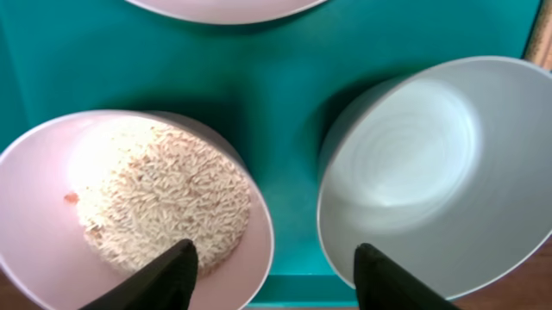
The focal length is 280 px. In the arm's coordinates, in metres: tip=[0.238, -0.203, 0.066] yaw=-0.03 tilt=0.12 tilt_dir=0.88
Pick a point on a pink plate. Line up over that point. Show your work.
Pink plate: pixel (225, 12)
Spot straight below the gripper: (266, 169)
Error right in the picture ≈ -0.017 m
Error up in the picture ≈ 0.081 m
Picture right, in the arm's axes = (cos(yaw), sin(yaw)) = (cos(-0.03), sin(-0.03)) = (1.000, -0.030)
Picture up, in the arm's axes = (-sin(yaw), cos(yaw)) = (0.030, 1.000)
Move = error right × picture right + error up × picture up = -0.017 × (1.000, -0.030) + 0.081 × (0.030, 1.000) = (-0.015, 0.082) m
Goal = tip + move = (0.238, -0.203) + (-0.015, 0.082) = (0.223, -0.121) m
Length of the move = √((-0.015)² + 0.082²) = 0.083 m
Lined up to begin with (within 0.02 m)? 0.083 ≥ 0.02, so no
